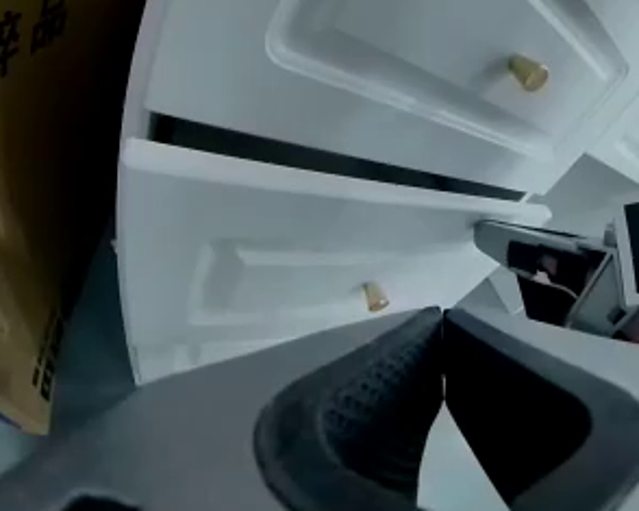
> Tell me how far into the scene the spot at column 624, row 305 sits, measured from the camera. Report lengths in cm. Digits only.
13.2
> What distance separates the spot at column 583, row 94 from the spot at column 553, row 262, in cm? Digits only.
15.5
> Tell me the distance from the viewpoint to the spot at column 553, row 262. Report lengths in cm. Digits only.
18.6
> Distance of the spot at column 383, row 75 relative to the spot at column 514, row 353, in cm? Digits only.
14.9
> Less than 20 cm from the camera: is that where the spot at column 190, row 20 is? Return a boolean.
true
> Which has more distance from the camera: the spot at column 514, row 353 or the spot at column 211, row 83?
spot at column 211, row 83
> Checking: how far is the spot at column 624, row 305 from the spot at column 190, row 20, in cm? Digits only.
25.5
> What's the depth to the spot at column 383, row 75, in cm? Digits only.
15.7
